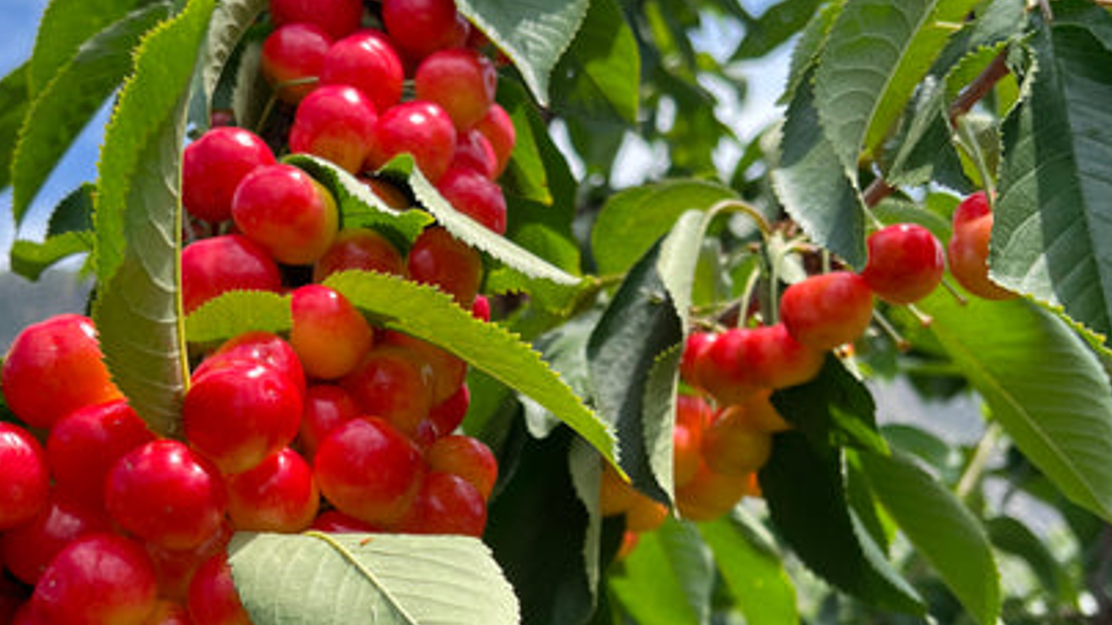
Question: Range to the green leaf at x=150, y=218?
Answer: 332 millimetres

